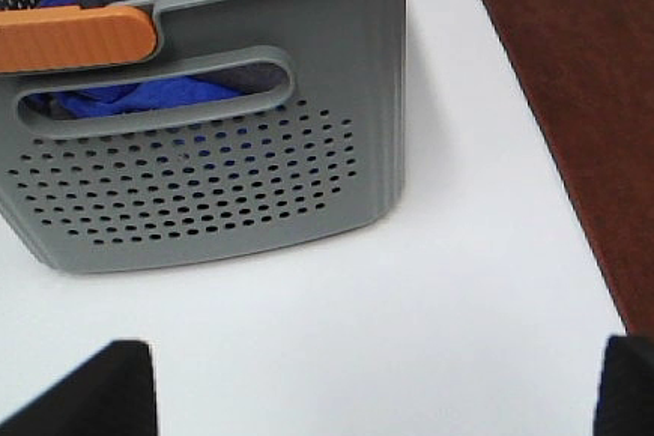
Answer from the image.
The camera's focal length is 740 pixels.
Question: Give a pixel on the orange handle, and its distance along the optical axis in cm. If it isn't there, say 'None'.
Answer: 24,39, 29 cm

Question: Distance the end effector must still advance to come level with the grey basket @ 197,167? If it isn't there, say 'None'.
Answer: That'd be 25 cm.

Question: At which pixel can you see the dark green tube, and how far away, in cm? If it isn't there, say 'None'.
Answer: None

